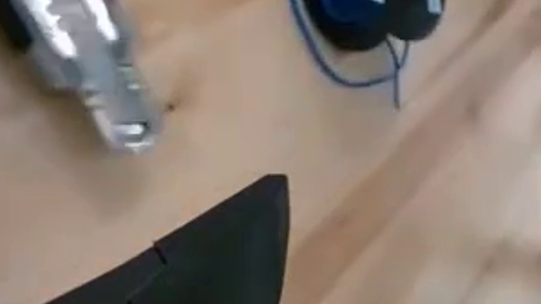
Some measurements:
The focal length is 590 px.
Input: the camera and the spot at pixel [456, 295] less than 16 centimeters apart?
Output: no
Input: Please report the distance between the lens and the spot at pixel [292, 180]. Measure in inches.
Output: Estimated at 10.1 inches.
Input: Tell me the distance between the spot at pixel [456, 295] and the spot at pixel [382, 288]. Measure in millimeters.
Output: They're about 77 millimeters apart.
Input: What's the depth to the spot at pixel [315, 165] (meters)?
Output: Looks like 0.268 meters.
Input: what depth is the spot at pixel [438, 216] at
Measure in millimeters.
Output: Roughly 337 millimeters.
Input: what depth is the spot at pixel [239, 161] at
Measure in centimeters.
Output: Close to 23.8 centimeters.
